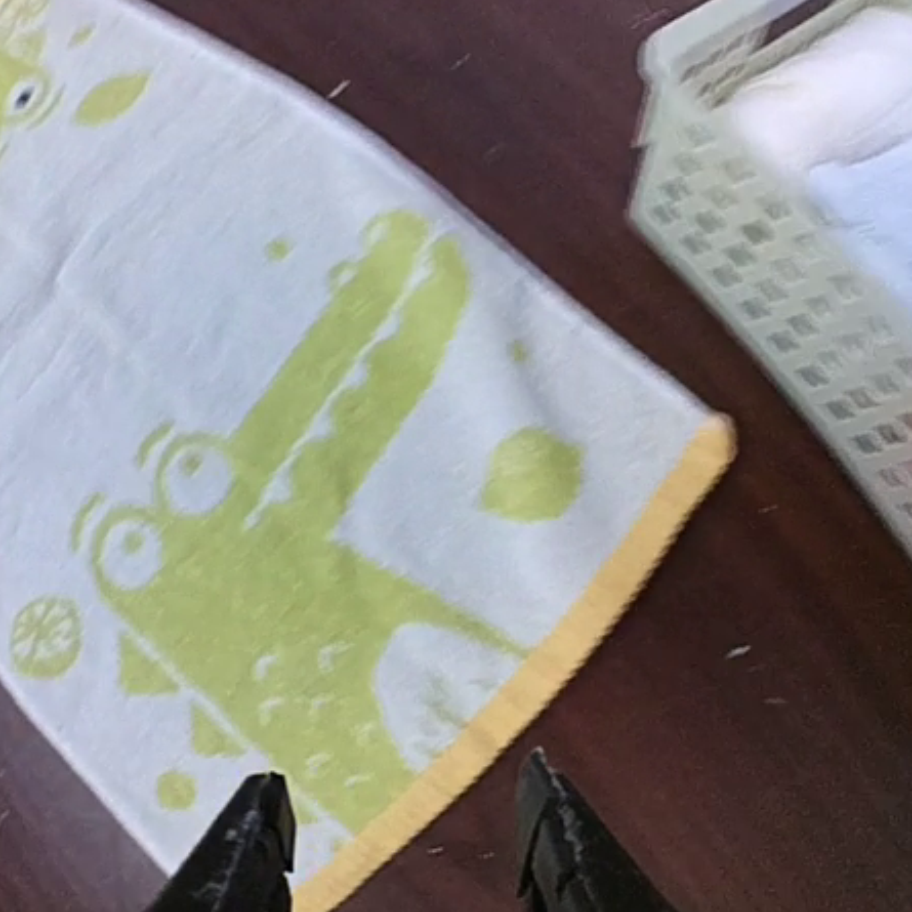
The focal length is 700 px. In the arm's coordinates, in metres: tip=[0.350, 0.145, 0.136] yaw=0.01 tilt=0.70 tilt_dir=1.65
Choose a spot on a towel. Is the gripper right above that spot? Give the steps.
Towel: pixel (271, 478)
Where the gripper would land: (426, 715)
Gap right in the picture ~ -0.049 m
Gap up in the picture ~ 0.077 m
Picture right, in the arm's axes = (cos(yaw), sin(yaw)) = (cos(0.01), sin(0.01)) = (1.000, 0.010)
Picture up, in the arm's axes = (-sin(yaw), cos(yaw)) = (-0.010, 1.000)
Move = gap right * picture right + gap up * picture up = -0.049 * (1.000, 0.010) + 0.077 * (-0.010, 1.000) = (-0.050, 0.077) m
Goal = tip + move = (0.350, 0.145) + (-0.050, 0.077) = (0.300, 0.222) m
Length of the move = sqrt((-0.050)**2 + 0.077**2) = 0.092 m
Lined up (within 0.02 m)? 0.092 >= 0.02, so no
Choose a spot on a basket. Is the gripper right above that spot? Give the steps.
Basket: pixel (855, 361)
Where the gripper would land: (426, 715)
Gap right in the picture ~ 0.130 m
Gap up in the picture ~ 0.093 m
Picture right, in the arm's axes = (cos(yaw), sin(yaw)) = (cos(0.01), sin(0.01)) = (1.000, 0.010)
Picture up, in the arm's axes = (-sin(yaw), cos(yaw)) = (-0.010, 1.000)
Move = gap right * picture right + gap up * picture up = 0.130 * (1.000, 0.010) + 0.093 * (-0.010, 1.000) = (0.129, 0.094) m
Goal = tip + move = (0.350, 0.145) + (0.129, 0.094) = (0.479, 0.239) m
Length of the move = sqrt(0.129**2 + 0.094**2) = 0.160 m
Lined up (within 0.02 m)? 0.160 >= 0.02, so no
